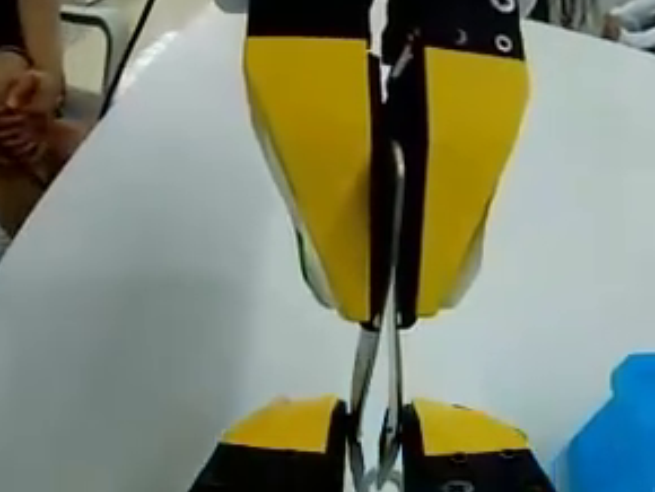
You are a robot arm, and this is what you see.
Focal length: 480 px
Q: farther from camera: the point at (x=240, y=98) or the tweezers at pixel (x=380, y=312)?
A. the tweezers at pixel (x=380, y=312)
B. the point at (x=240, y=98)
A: B
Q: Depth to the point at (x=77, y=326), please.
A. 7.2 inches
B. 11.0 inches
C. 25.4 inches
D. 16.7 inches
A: A
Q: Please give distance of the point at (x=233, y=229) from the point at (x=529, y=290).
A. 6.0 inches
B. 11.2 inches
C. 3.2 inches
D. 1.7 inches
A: A
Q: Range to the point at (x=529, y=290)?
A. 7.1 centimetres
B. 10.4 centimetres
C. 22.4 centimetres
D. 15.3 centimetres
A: C
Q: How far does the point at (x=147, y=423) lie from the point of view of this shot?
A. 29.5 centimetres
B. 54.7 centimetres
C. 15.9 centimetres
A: C
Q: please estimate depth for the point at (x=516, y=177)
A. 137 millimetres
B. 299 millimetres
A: B
